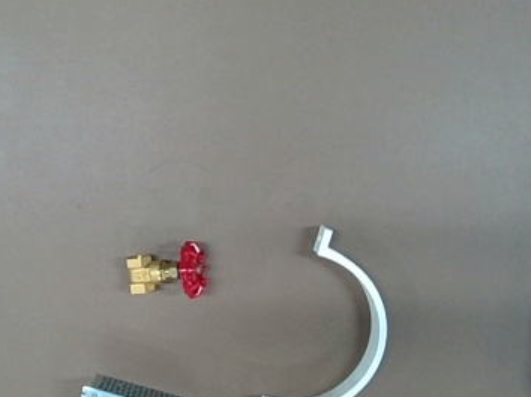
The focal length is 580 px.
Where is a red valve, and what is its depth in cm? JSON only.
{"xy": [194, 265], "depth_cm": 52.2}
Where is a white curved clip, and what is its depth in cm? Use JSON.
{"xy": [360, 376], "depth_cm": 54.7}
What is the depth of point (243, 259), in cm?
55.9
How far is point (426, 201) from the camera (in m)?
0.546
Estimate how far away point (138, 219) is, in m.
0.558
